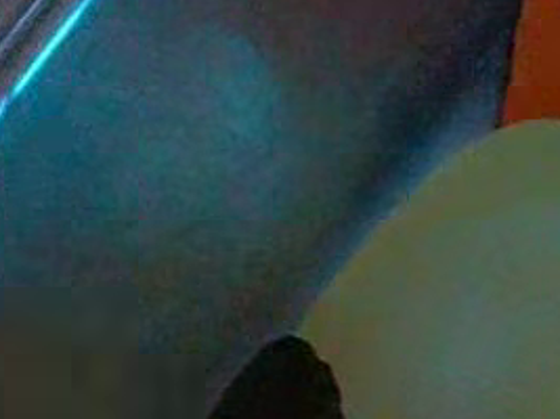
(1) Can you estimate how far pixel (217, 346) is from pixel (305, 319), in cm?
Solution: They're about 3.8 centimeters apart.
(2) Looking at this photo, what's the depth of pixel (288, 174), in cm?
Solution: Approximately 34.1 centimeters.
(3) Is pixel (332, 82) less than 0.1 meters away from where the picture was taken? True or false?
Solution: false
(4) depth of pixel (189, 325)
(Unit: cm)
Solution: Somewhere near 34.0 centimeters.
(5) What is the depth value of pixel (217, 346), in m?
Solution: Somewhere near 0.345 meters.
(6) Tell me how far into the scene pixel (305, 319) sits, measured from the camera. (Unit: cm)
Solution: Around 33.6 centimeters.
